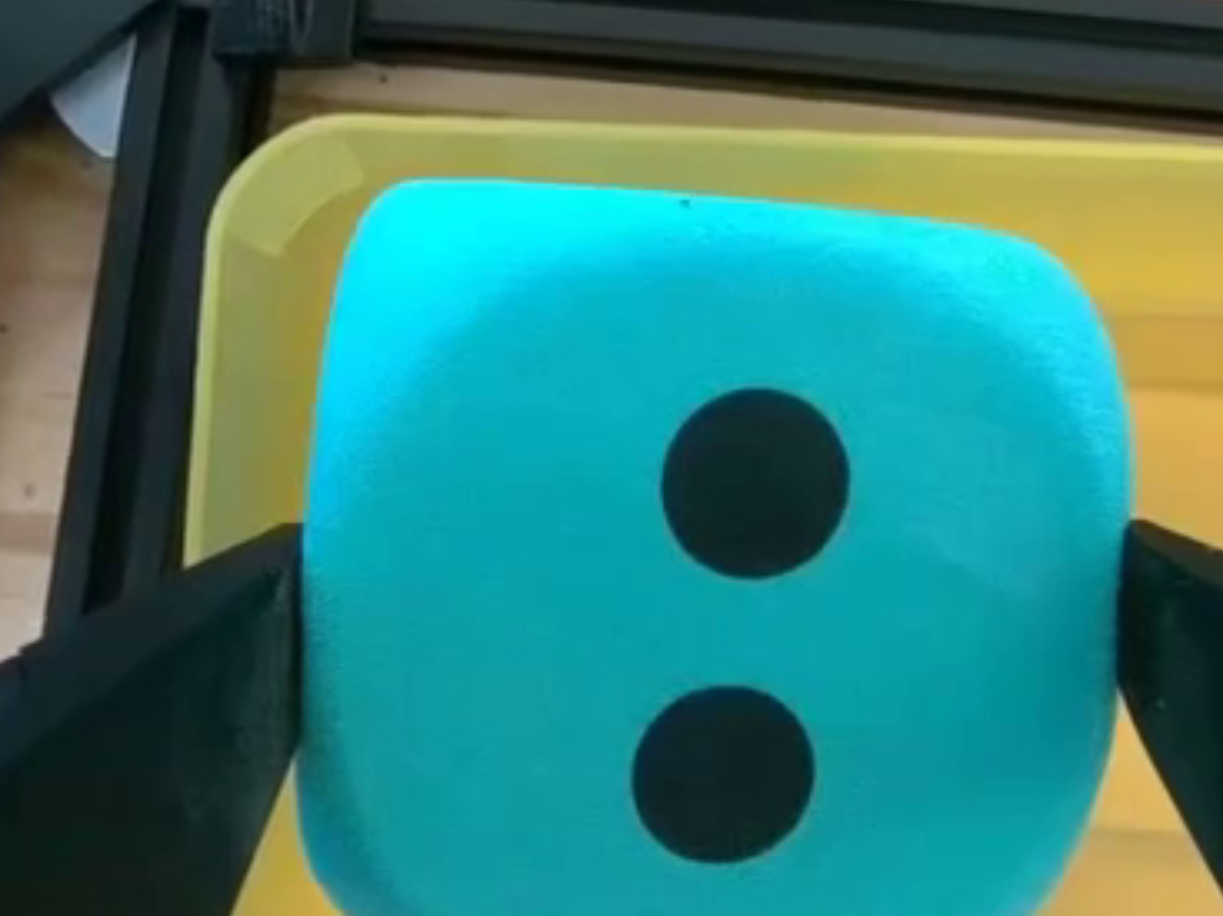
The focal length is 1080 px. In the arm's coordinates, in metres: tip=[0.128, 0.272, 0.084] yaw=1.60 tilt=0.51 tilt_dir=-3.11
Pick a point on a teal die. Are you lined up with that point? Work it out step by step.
Teal die: pixel (708, 564)
Spot straight below the gripper: (719, 560)
Offset right in the picture ≈ -0.002 m
Offset up in the picture ≈ 0.000 m
Picture right, in the arm's axes = (cos(yaw), sin(yaw)) = (cos(1.60), sin(1.60)) = (-0.029, 1.000)
Picture up, in the arm's axes = (-sin(yaw), cos(yaw)) = (-1.000, -0.029)
Move = offset right × picture right + offset up × picture up = -0.002 × (-0.029, 1.000) + 0.000 × (-1.000, -0.029) = (0.000, -0.002) m
New position = tip + move = (0.128, 0.272) + (0.000, -0.002) = (0.128, 0.270) m
Length of the move = √(0.000² + (-0.002)²) = 0.002 m
Lined up (within 0.02 m)? 0.002 < 0.02, so yes
